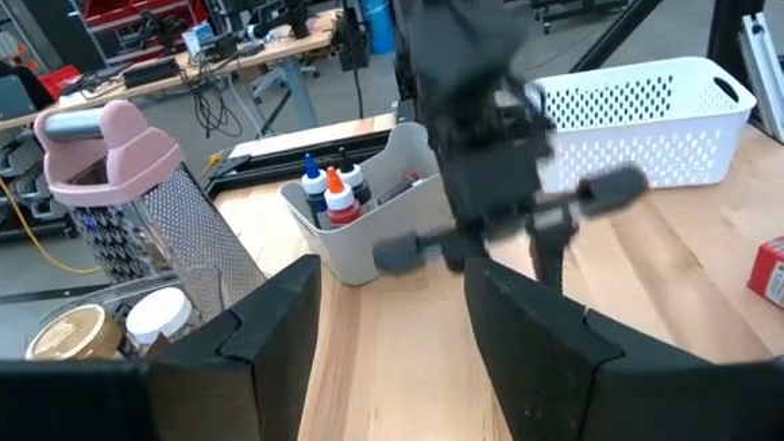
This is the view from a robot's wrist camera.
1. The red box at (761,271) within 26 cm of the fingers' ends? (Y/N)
N
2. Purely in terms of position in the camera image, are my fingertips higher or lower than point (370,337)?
higher
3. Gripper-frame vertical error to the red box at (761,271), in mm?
103 mm down
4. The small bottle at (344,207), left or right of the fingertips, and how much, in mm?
22 mm to the left
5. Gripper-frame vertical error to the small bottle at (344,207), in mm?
92 mm down
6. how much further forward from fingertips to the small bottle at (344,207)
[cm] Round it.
30 cm
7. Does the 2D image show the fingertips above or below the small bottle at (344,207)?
below
